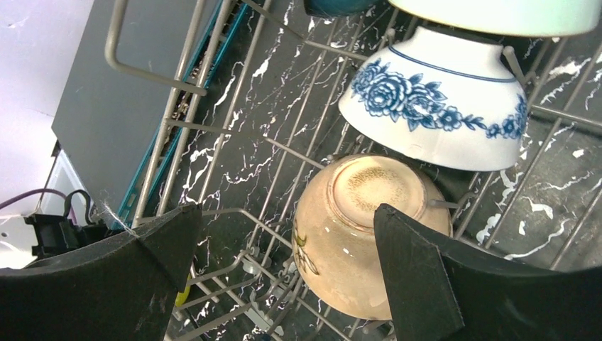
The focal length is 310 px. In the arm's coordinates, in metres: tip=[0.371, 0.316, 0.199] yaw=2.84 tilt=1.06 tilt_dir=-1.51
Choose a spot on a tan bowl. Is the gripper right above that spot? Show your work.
Tan bowl: pixel (362, 181)
Where the gripper would land: (326, 207)
Error right in the picture ≈ 0.016 m
Error up in the picture ≈ 0.015 m
Picture right, in the arm's axes = (cos(yaw), sin(yaw)) = (cos(2.84), sin(2.84)) = (-0.955, 0.297)
Picture up, in the arm's axes = (-sin(yaw), cos(yaw)) = (-0.297, -0.955)
Move = error right × picture right + error up × picture up = 0.016 × (-0.955, 0.297) + 0.015 × (-0.297, -0.955) = (-0.020, -0.010) m
Target = tip + move = (0.371, 0.316) + (-0.020, -0.010) = (0.351, 0.306) m
Distance to move = √((-0.020)² + (-0.010)²) = 0.022 m
Lined up (within 0.02 m)? 0.022 ≥ 0.02, so no
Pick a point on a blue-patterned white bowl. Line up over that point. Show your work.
Blue-patterned white bowl: pixel (431, 101)
Where the gripper would land: (326, 207)
Error right in the picture ≈ 0.062 m
Error up in the picture ≈ 0.054 m
Picture right, in the arm's axes = (cos(yaw), sin(yaw)) = (cos(2.84), sin(2.84)) = (-0.955, 0.297)
Picture up, in the arm's axes = (-sin(yaw), cos(yaw)) = (-0.297, -0.955)
Move = error right × picture right + error up × picture up = 0.062 × (-0.955, 0.297) + 0.054 × (-0.297, -0.955) = (-0.075, -0.033) m
Target = tip + move = (0.371, 0.316) + (-0.075, -0.033) = (0.296, 0.283) m
Distance to move = √((-0.075)² + (-0.033)²) = 0.082 m
Lined up to begin with (within 0.02 m)? 0.082 ≥ 0.02, so no
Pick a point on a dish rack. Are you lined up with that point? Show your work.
Dish rack: pixel (287, 294)
Where the gripper would land: (326, 207)
Error right in the picture ≈ -0.126 m
Error up in the picture ≈ -0.107 m
Picture right, in the arm's axes = (cos(yaw), sin(yaw)) = (cos(2.84), sin(2.84)) = (-0.955, 0.297)
Picture up, in the arm's axes = (-sin(yaw), cos(yaw)) = (-0.297, -0.955)
Move = error right × picture right + error up × picture up = -0.126 × (-0.955, 0.297) + (-0.107) × (-0.297, -0.955) = (0.152, 0.065) m
Target = tip + move = (0.371, 0.316) + (0.152, 0.065) = (0.523, 0.381) m
Distance to move = √(0.152² + 0.065²) = 0.165 m
Lined up (within 0.02 m)? 0.165 ≥ 0.02, so no
